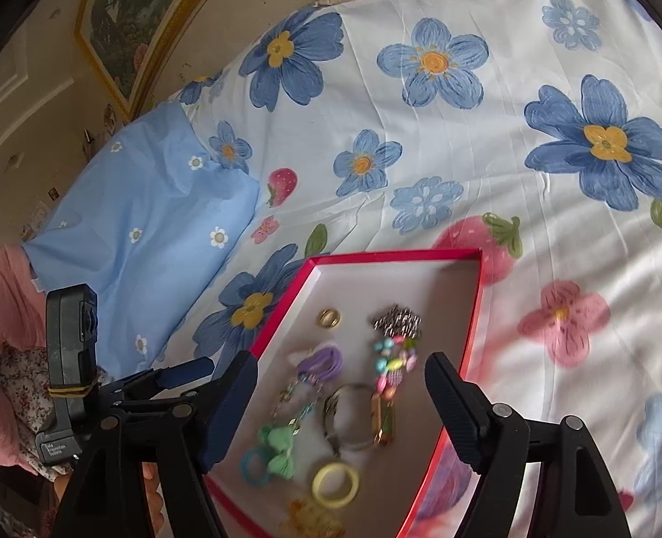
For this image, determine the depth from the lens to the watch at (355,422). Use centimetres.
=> 19.4
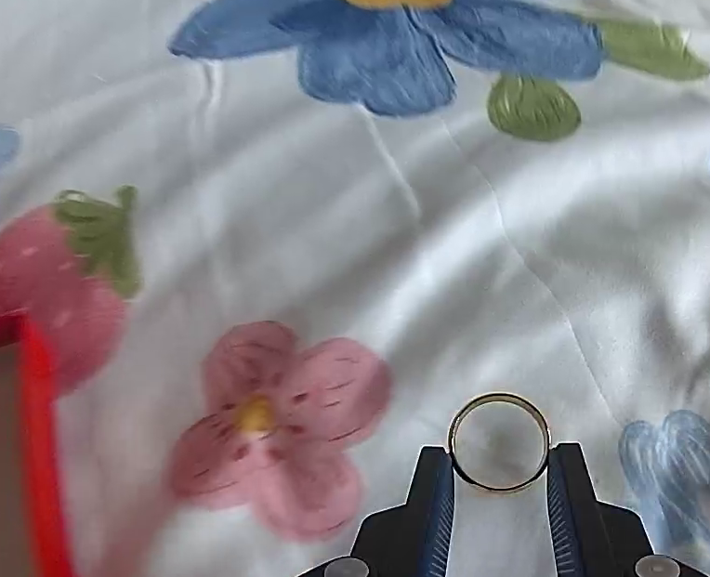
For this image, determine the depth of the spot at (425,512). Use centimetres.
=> 9.6
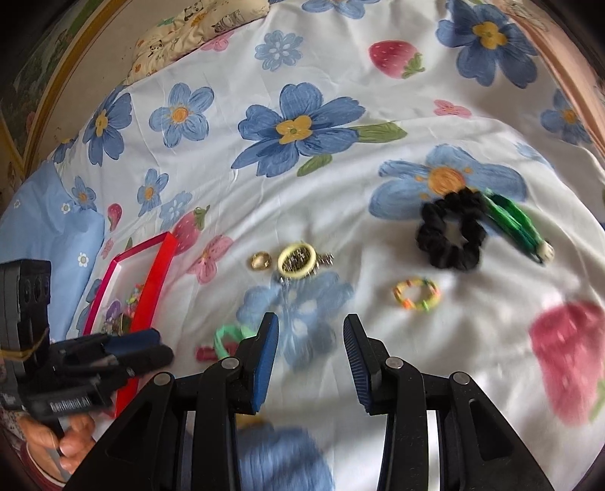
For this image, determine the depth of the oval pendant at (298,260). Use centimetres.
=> 22.4
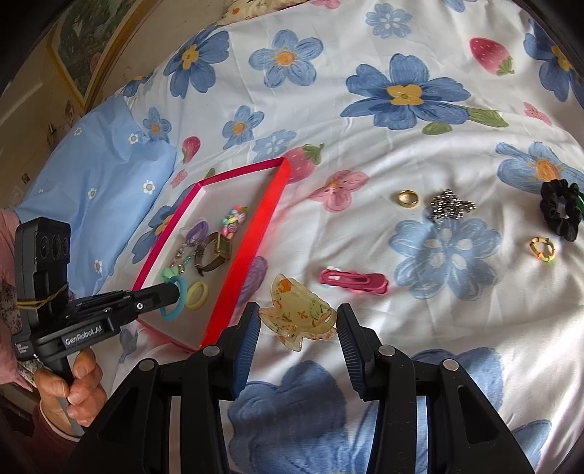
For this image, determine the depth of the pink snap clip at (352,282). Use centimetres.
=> 18.3
